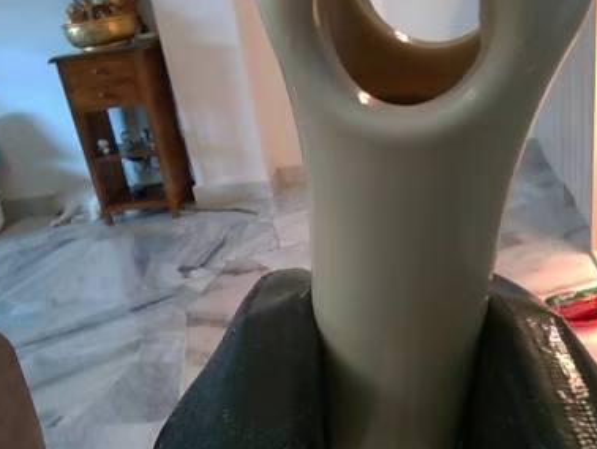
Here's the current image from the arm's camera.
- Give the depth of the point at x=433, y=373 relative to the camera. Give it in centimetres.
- 7.5 centimeters
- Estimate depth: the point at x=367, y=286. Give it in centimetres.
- 6.9 centimeters
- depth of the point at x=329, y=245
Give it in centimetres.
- 7.2 centimeters
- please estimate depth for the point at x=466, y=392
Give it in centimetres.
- 8.0 centimeters
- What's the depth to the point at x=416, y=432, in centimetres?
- 8.0 centimeters
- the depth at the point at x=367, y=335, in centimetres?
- 7.3 centimeters
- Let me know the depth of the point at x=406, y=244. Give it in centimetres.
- 6.5 centimeters
